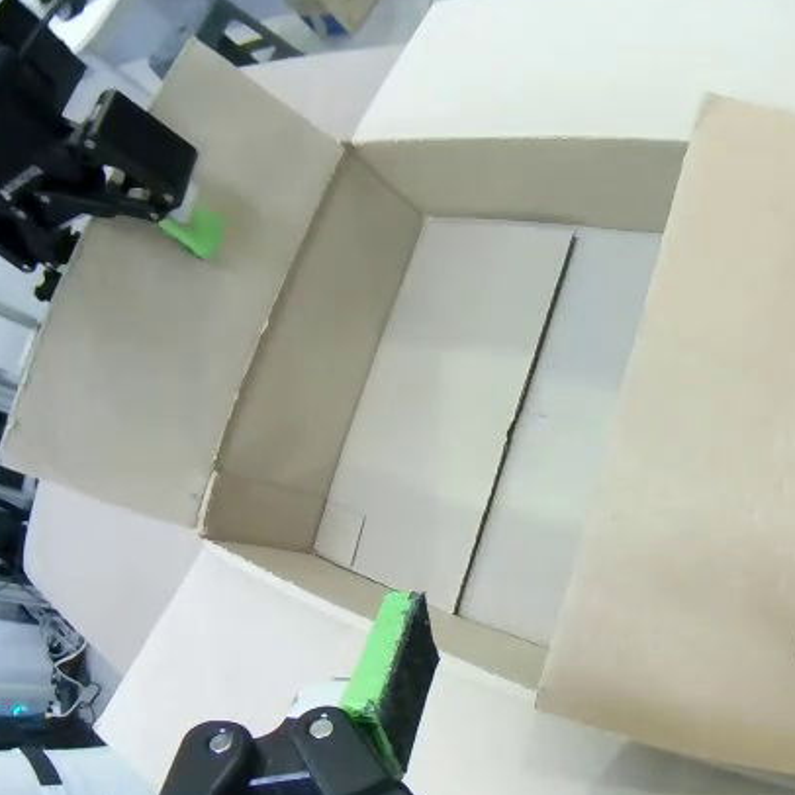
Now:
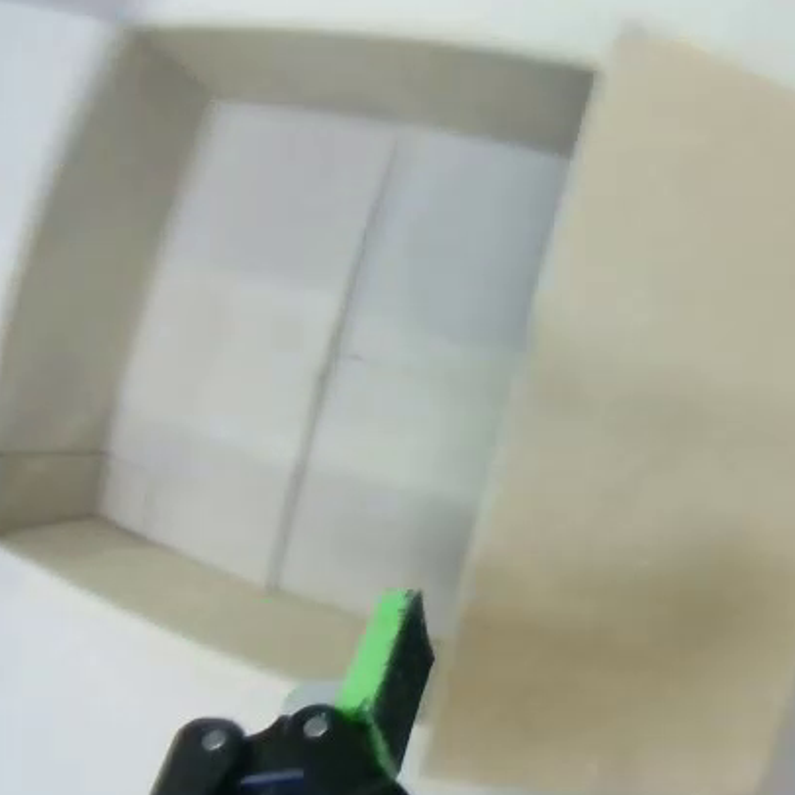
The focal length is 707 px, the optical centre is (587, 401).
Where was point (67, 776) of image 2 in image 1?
hidden
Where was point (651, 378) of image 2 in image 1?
[737, 361]
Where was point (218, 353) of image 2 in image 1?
[426, 416]
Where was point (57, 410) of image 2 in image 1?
[284, 450]
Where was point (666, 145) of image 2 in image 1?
[742, 184]
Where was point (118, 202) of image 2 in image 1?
[344, 289]
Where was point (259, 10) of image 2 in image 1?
[449, 133]
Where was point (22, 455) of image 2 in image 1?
[249, 480]
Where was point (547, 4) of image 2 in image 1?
[664, 104]
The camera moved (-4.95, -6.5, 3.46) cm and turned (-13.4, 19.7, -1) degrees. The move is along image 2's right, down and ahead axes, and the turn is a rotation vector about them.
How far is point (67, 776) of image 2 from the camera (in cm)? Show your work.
Same point in image 1: hidden, so can't triangulate
Depth ≈ 33.7 cm
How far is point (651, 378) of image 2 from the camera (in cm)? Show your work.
Same point in image 1: (737, 361)
Lens distortion: small
Without the rotation = (737, 361) rotated by (13.4, -19.7, 1) degrees = (493, 190)
Parallax in y = 190 − 378 = -188 px
Pixels from centre = 190 − 401 = -211 px
Depth = (focal length × move down − pixels from centre × move ahead) ÷ parallax = (707 × (-6.5) − (-211) × 3.46) ÷ (-188) = (-4595.5 − (-730.06)) ÷ (-188) = -3865.44 ÷ (-188) = 20.6 cm
